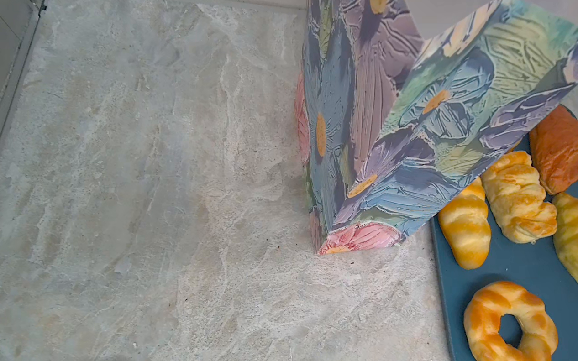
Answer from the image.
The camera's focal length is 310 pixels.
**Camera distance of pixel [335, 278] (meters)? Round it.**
approximately 0.34 m

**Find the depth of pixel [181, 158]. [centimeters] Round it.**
approximately 40 cm

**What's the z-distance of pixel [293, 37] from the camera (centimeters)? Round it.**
approximately 51 cm

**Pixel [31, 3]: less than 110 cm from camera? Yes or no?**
yes

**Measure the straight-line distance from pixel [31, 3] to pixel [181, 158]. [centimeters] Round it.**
approximately 34 cm

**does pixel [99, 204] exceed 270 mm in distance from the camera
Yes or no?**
yes

